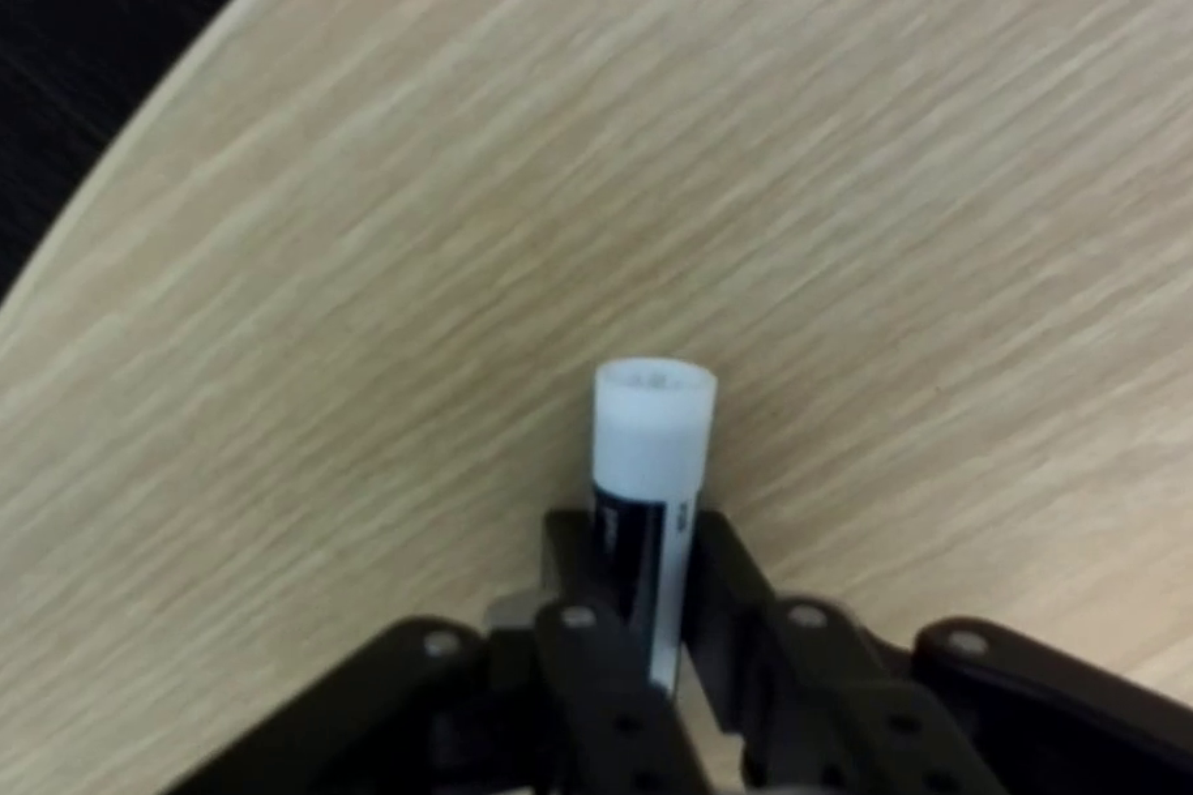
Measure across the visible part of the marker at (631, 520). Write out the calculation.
Physical span ≈ 1.6 cm
Edge pixels: (593, 516), (692, 529)
Span in the image = sqrt((692 - 593)^2 + (529 - 516)^2) = 100 px
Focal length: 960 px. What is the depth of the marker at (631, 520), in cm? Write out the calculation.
Depth = focal length * physical span / span in the image = 960 * 1.6 / 100 = 15.4 cm
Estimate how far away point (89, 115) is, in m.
0.83
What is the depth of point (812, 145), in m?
0.15
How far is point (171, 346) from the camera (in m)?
0.16
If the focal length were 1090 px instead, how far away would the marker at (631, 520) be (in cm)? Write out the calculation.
Depth = focal length * physical span / span in the image = 1090 * 1.6 / 100 = 17.4 cm
